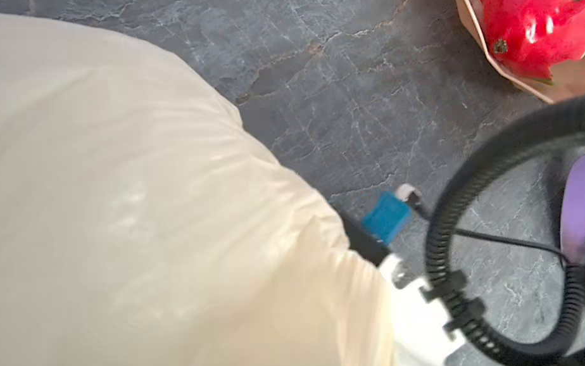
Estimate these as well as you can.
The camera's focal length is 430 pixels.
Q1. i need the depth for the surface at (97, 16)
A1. The camera is 0.289 m from the surface at (97, 16).

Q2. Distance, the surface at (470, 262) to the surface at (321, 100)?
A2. Estimated: 0.165 m.

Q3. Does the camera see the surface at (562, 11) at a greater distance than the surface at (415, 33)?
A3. No

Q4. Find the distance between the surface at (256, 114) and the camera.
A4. That's 0.300 m.

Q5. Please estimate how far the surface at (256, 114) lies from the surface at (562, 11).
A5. About 0.225 m, straight-line.

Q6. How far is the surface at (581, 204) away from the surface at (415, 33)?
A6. Best guess: 0.202 m.

